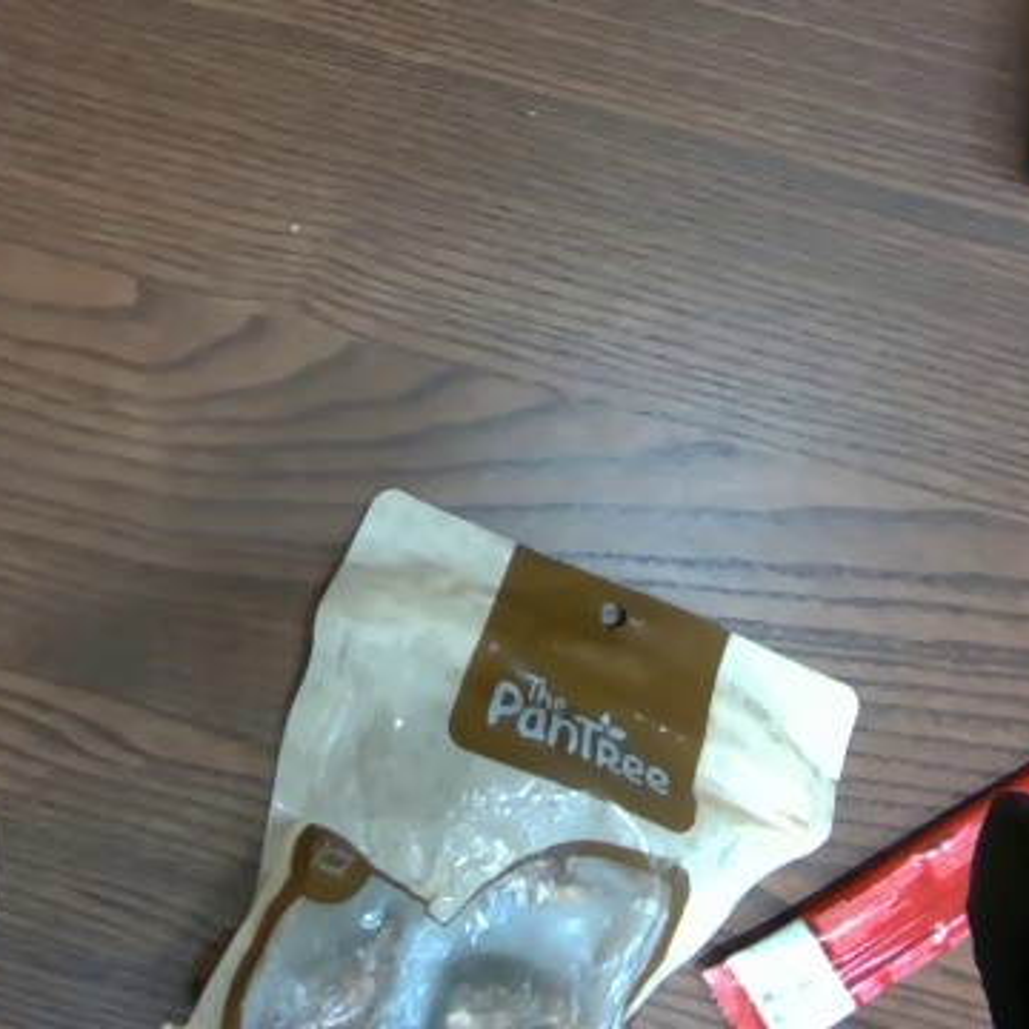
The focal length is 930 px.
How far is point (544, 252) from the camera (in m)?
0.288
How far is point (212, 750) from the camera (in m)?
0.274
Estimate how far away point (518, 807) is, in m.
0.244
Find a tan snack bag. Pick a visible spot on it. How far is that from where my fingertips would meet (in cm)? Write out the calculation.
Where the fingertips would meet: pixel (459, 846), depth ~ 9.5 cm
Tan snack bag: pixel (524, 773), depth ~ 24.4 cm
Ahead = object depth - fingertip depth = 24.4 - 9.5 = 14.9 cm
Right of the fingertips ~ 1.5 cm
Down from the fingertips ~ 3.3 cm
Total distance = sqrt(ahead**2 + right**2 + down**2) = sqrt(14.9**2 + 1.5**2 + 3.3**2) = 15.3 cm
